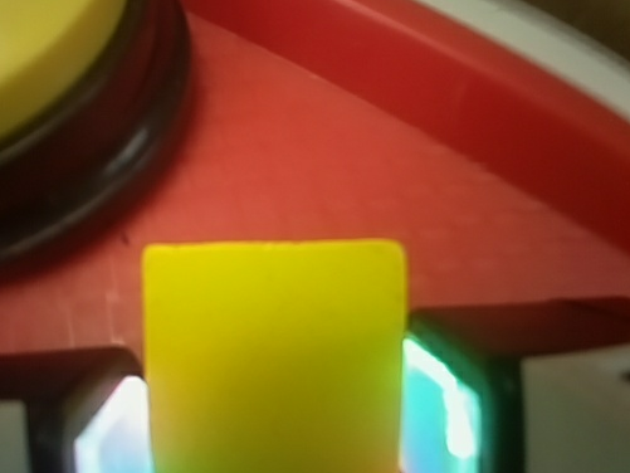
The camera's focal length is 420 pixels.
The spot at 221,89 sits 9.2 cm from the camera.
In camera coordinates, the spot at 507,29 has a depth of 11.8 cm.
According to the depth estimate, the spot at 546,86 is 8.2 cm from the camera.
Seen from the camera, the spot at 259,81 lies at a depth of 9.5 cm.
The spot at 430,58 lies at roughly 8.5 cm from the camera.
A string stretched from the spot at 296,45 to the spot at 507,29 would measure 6.5 cm.
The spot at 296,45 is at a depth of 9.5 cm.
